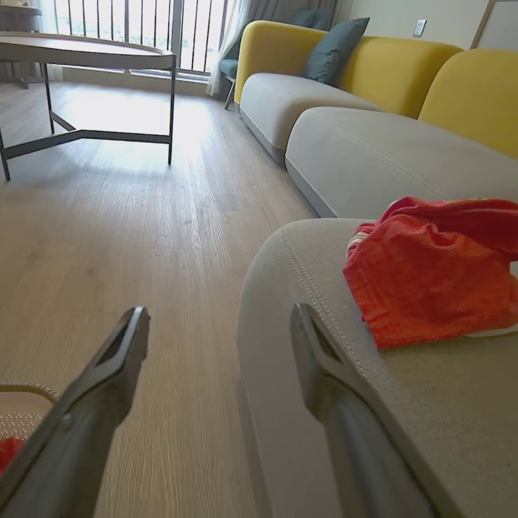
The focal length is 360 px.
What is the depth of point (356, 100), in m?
1.781
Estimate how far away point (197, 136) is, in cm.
214.5
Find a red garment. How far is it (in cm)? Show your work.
Location: (433, 283)
Endpoints: (434, 201), (455, 337)
Size in pixels = sqrt((455 - 434)^2 + (337 - 201)^2) = 138 px
Actual size ≈ 10.9 cm
Depth = focal length * actual size / size in pixels = 360 * 10.9 / 138 = 28.4 cm
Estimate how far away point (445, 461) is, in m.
0.219
